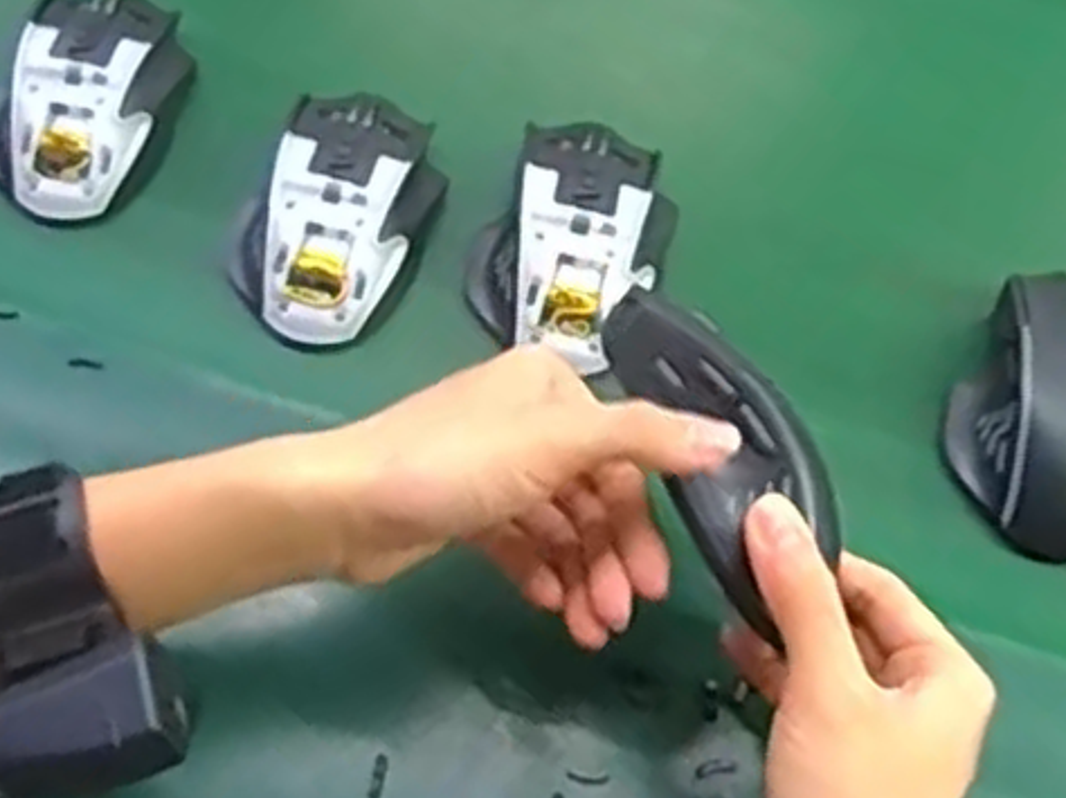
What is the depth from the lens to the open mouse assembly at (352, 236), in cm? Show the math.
Edge pixels: (393, 103), (285, 344)
Actual size across the line of sight ≈ 10.9 cm
Apparent size = √((393 − 285)² + (344 − 103)²) = 264 px
Focal length ≈ 1370 px
Depth = focal length × actual size ÷ apparent size = 1370 × 10.9 ÷ 264 = 56.6 cm
